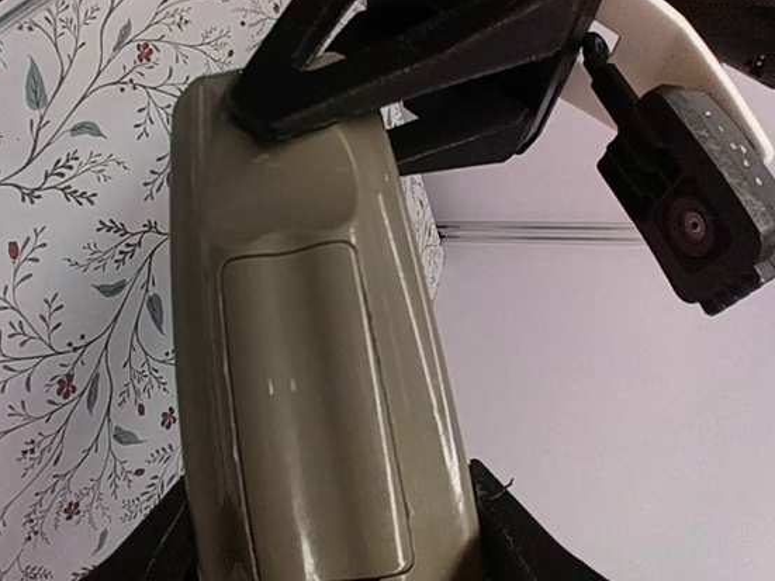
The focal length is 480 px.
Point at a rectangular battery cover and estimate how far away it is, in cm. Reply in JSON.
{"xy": [322, 486], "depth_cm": 6.4}
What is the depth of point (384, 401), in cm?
7.1
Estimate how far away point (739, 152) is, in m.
0.081
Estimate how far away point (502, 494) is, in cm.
7.5
